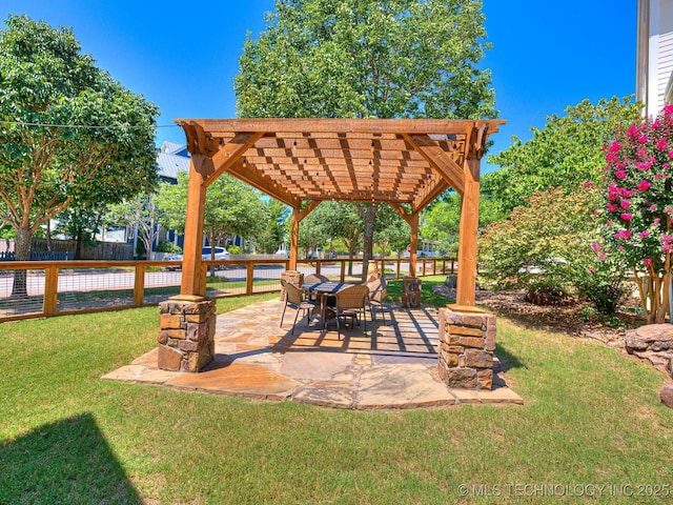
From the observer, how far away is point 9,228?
19.5m

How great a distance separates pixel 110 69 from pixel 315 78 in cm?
461

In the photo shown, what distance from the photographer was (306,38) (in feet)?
30.5

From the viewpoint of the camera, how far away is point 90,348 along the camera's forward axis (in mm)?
4156

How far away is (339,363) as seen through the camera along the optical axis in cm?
392

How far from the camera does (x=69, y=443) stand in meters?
2.23

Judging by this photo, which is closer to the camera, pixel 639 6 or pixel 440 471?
pixel 440 471

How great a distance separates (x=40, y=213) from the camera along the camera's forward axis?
7.81m

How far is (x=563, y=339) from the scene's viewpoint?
554 cm

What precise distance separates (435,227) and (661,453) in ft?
75.5

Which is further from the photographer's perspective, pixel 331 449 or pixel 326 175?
pixel 326 175

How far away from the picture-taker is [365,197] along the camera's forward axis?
819 centimetres

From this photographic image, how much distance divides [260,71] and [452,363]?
9.36 metres

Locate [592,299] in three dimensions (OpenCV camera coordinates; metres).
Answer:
(4.88, 0.89, 6.64)

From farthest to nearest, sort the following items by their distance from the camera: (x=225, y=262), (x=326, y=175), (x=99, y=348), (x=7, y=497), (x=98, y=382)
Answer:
(x=225, y=262), (x=326, y=175), (x=99, y=348), (x=98, y=382), (x=7, y=497)

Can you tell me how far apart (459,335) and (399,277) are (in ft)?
38.0

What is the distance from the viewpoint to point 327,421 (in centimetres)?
262

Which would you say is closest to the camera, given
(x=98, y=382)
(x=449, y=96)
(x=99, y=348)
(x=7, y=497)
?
(x=7, y=497)

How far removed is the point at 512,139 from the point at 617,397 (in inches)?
478

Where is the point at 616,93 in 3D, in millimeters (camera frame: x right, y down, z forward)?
(9445, -5369, 11758)

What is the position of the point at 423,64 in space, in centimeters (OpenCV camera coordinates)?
(212, -459, 853)

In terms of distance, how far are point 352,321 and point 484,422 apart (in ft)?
10.4

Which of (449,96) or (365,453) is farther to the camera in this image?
(449,96)
